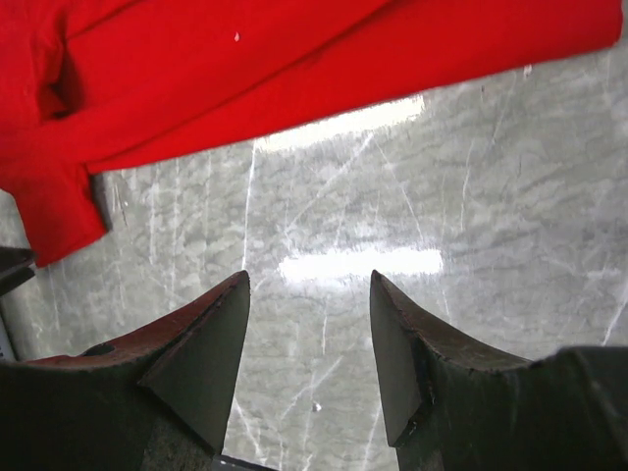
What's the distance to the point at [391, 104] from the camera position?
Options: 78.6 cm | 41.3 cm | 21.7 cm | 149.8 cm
21.7 cm
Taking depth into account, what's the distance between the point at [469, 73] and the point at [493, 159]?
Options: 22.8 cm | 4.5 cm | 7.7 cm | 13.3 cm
4.5 cm
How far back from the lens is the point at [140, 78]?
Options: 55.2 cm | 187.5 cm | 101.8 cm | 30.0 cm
30.0 cm
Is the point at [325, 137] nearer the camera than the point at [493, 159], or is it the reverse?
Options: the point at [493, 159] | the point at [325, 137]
the point at [493, 159]
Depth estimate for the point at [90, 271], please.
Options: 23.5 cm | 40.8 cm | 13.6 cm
40.8 cm
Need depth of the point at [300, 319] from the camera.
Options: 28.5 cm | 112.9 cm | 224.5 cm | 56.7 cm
28.5 cm
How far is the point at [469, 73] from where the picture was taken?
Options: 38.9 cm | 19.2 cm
19.2 cm
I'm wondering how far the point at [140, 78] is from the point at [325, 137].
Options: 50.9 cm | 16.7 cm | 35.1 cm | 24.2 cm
16.7 cm
